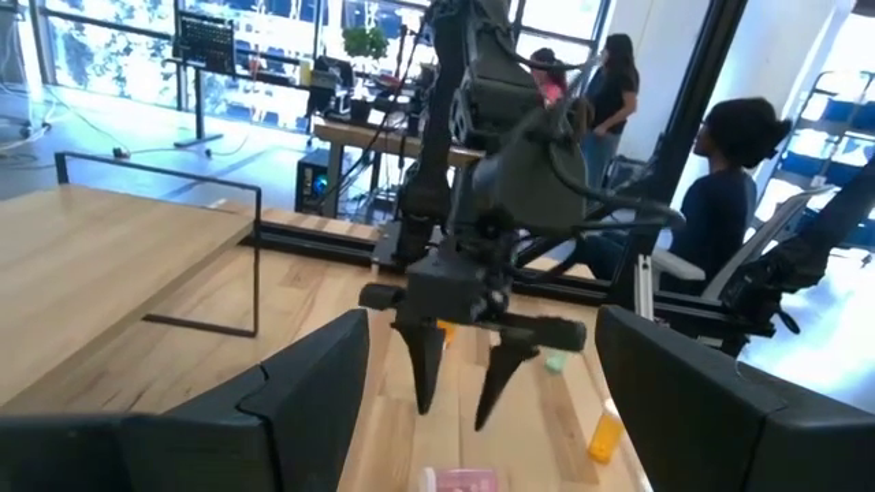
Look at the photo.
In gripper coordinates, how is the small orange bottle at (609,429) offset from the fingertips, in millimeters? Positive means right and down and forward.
[150, 252, 245]
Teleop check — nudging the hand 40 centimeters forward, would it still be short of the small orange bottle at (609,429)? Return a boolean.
false
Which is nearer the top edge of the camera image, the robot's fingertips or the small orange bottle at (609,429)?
the robot's fingertips
